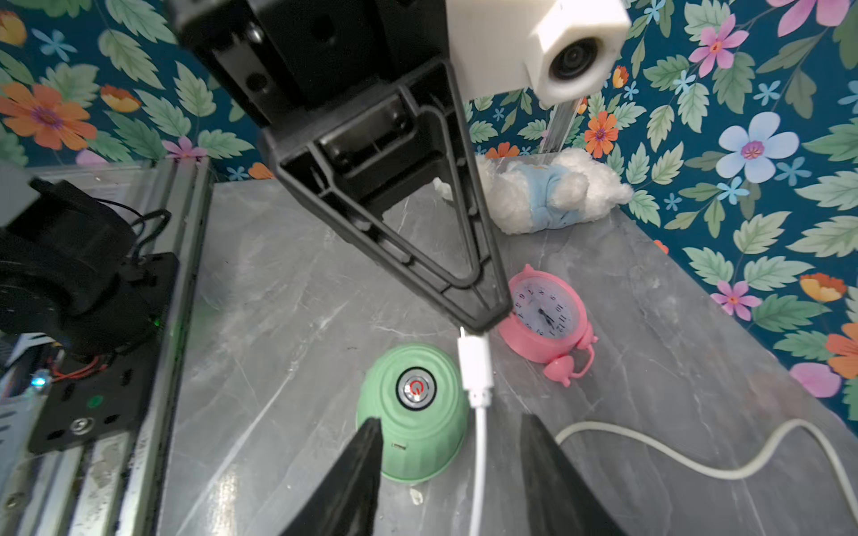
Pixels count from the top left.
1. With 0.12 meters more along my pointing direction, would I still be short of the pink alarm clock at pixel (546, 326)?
yes
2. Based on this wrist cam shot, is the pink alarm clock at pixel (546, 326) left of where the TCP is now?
no
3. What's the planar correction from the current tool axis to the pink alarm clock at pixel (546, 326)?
0.124 meters to the right, 0.142 meters down
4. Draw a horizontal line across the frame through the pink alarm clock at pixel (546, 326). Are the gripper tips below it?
yes
